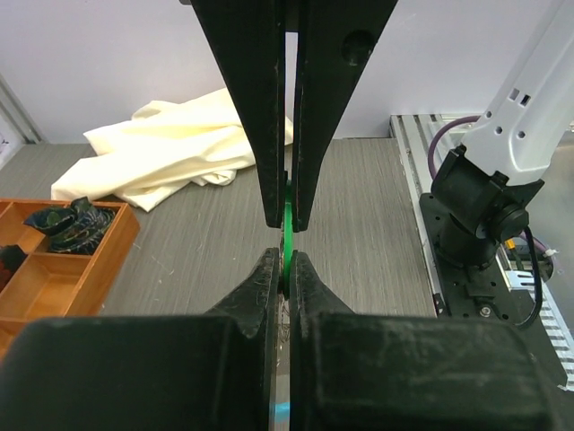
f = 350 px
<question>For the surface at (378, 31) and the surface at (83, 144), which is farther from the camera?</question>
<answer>the surface at (83, 144)</answer>
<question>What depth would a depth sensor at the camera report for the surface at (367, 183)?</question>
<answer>around 21.1 inches</answer>
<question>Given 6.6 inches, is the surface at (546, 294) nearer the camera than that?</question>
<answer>nope</answer>
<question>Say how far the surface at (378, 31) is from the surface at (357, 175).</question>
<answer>around 18.8 inches</answer>
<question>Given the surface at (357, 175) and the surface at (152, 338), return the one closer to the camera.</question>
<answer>the surface at (152, 338)</answer>
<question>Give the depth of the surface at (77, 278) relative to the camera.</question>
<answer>around 17.6 inches</answer>
